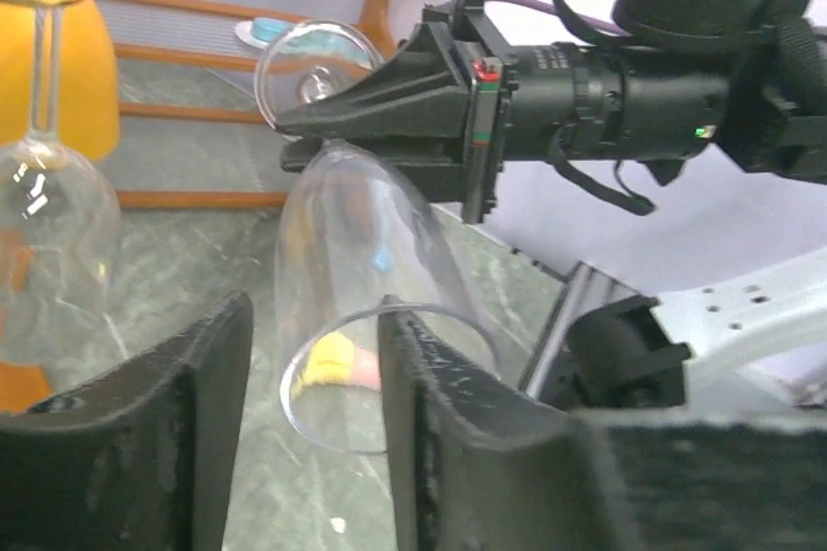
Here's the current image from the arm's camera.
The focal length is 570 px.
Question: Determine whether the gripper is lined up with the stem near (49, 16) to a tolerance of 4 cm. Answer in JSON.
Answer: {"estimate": false}

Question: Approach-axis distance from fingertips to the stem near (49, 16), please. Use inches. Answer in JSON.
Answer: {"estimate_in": 4}

